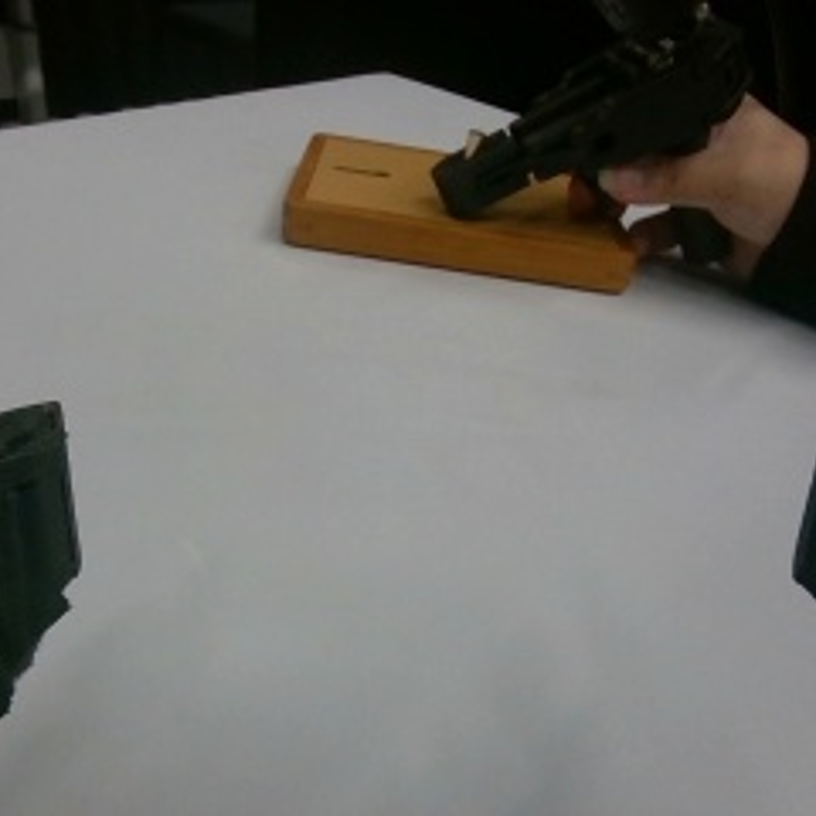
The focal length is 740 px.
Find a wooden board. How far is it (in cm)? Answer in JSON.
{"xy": [365, 205], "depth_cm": 35.2}
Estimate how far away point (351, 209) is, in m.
0.35
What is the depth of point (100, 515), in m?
0.20
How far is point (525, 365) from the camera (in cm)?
29.6
